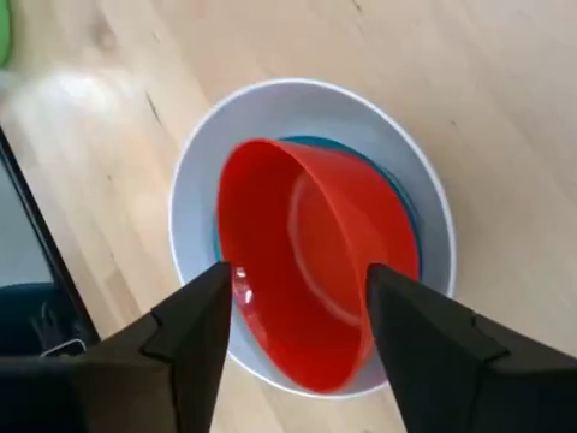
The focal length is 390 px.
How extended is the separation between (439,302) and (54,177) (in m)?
0.42

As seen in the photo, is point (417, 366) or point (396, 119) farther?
point (396, 119)

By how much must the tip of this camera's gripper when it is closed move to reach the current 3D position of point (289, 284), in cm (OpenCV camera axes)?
(-0.4, 2.0, 10.8)

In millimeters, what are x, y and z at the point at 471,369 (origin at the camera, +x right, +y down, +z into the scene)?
(29, 24, 63)

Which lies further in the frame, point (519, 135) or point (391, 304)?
point (519, 135)

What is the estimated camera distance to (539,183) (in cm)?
18.3

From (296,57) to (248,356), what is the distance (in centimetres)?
17.5

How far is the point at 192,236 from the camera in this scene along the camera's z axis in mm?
225

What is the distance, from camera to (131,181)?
33.1cm

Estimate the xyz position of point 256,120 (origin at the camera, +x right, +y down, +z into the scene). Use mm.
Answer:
(-17, -52, 210)

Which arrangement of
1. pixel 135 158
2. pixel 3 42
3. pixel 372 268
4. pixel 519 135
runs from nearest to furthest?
pixel 372 268, pixel 519 135, pixel 135 158, pixel 3 42

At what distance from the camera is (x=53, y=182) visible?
39.9 cm

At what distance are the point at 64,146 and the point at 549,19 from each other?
39.5 cm

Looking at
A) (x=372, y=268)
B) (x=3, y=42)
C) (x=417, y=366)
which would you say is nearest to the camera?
(x=417, y=366)

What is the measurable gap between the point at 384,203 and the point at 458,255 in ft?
0.23

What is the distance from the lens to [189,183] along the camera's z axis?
0.22m

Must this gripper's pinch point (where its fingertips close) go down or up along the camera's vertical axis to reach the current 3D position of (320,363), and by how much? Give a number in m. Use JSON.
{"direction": "down", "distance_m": 0.051}

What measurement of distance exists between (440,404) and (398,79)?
0.570 ft

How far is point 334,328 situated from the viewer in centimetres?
20.2

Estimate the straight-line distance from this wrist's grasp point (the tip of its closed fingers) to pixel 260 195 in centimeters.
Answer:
9.6

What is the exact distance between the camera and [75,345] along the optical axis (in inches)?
15.48

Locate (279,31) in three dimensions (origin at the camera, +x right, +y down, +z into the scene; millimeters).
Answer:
(-6, -113, 237)

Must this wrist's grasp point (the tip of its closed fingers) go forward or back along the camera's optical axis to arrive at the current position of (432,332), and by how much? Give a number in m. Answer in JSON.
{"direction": "back", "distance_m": 0.036}

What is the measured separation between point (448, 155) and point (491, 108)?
0.091 feet

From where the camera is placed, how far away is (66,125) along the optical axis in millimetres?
369

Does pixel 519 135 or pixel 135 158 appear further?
pixel 135 158

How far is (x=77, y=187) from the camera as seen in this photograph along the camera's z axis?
0.38 m
